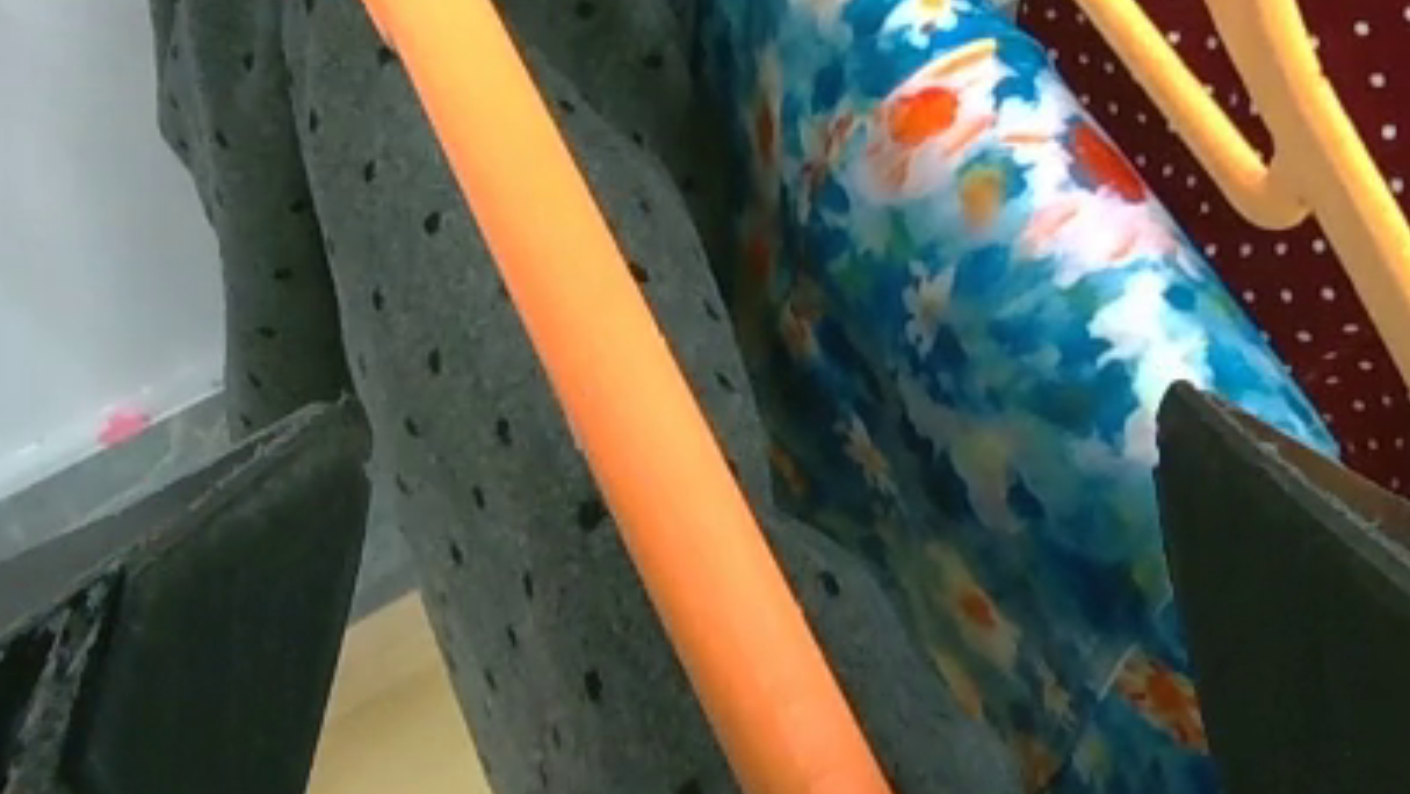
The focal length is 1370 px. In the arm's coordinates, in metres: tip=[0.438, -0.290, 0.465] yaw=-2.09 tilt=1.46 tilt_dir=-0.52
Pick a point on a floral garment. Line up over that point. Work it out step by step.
Floral garment: at (1000, 325)
Going straight down, the gripper lands at: (775, 583)
Gap right in the picture: about 0.040 m
Gap up in the picture: about 0.059 m
Picture right, in the arm's axes = (cos(yaw), sin(yaw)) = (cos(-2.09), sin(-2.09)) = (-0.496, -0.868)
Picture up, in the arm's axes = (-sin(yaw), cos(yaw)) = (0.868, -0.496)
Move = gap right * picture right + gap up * picture up = 0.040 * (-0.496, -0.868) + 0.059 * (0.868, -0.496) = (0.031, -0.064) m
New position = tip + move = (0.438, -0.290) + (0.031, -0.064) = (0.469, -0.354) m
Distance to move = sqrt(0.031^2 + (-0.064)^2) = 0.071 m
Lined up to begin with (within 0.02 m)? 0.071 >= 0.02, so no
